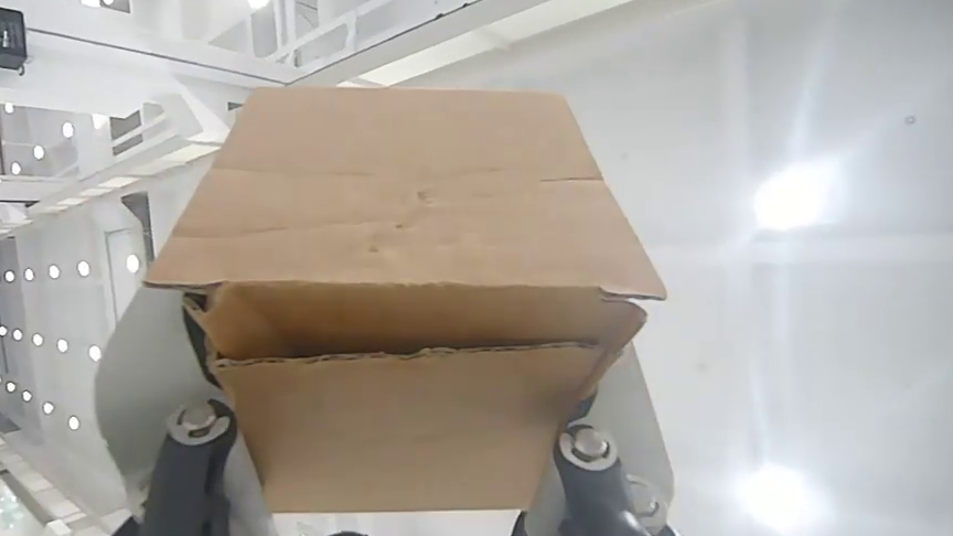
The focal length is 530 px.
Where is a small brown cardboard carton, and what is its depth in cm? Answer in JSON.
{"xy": [408, 279], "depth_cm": 8.4}
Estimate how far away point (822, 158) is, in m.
4.105
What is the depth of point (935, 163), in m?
3.600
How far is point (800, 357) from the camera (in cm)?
430.2
